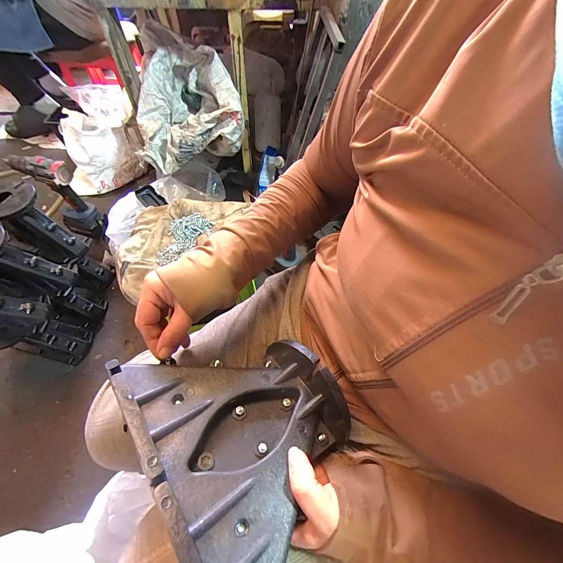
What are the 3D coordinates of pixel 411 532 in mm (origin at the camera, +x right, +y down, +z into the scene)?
(99, 191, 211)

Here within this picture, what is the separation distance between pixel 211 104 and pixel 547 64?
0.839 meters

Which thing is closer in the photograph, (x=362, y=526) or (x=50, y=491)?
(x=362, y=526)

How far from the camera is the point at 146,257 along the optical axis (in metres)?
0.575

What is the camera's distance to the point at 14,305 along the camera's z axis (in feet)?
1.824

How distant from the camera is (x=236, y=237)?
11.34 inches

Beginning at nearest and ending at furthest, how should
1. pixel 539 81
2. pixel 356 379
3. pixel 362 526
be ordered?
pixel 539 81
pixel 362 526
pixel 356 379

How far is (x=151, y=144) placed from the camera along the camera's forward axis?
2.451ft

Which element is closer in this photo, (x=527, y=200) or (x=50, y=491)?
(x=527, y=200)

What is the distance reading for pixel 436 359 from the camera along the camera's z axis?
167 millimetres

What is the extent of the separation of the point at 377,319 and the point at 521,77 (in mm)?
142

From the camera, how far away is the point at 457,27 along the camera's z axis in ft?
0.473

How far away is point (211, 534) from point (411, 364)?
174 mm

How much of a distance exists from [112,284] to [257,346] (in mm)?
710

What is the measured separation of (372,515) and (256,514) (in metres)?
0.087

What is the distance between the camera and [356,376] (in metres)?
0.250

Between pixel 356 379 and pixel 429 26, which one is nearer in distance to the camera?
pixel 429 26

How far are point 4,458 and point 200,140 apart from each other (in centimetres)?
87.6

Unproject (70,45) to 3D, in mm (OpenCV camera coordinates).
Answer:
(-750, -839, 981)

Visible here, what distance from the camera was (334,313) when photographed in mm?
275

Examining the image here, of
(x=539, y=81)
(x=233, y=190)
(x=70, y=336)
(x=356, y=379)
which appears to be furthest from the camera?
(x=233, y=190)

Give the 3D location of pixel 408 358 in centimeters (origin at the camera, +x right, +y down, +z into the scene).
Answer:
(8.3, 5.0, 18.0)

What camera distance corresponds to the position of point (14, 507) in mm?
565
